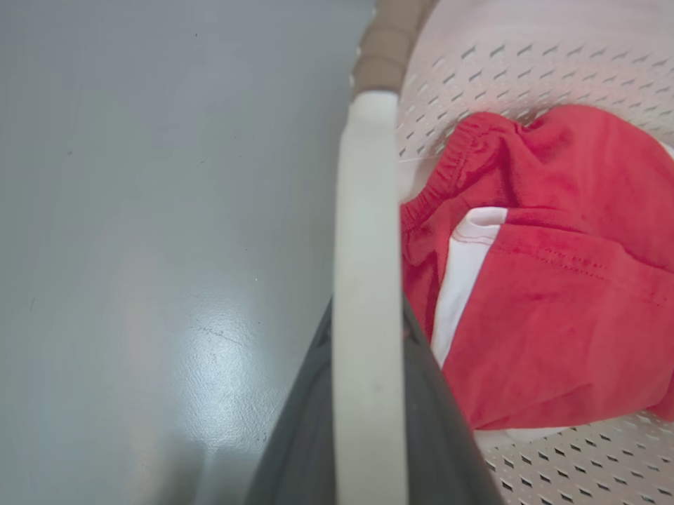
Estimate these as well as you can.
1. Which is nearer in depth, the point at <184, 67> or the point at <592, 138>?
The point at <592, 138>
2. Along the viewing direction, how far away is the point at <545, 201> (centimeters)? A rough figure will do.
17 centimetres
3. How much is the distance from the point at <556, 179> to the point at <592, 138> (centimeters)? A rough figure will do.
4 centimetres
4. please estimate depth for the point at <637, 160>
Report lengths in centimeters. A rough figure will do.
19 centimetres
5. Estimate depth: the point at <556, 179>. Report lengths in centimeters. A rough figure will do.
18 centimetres
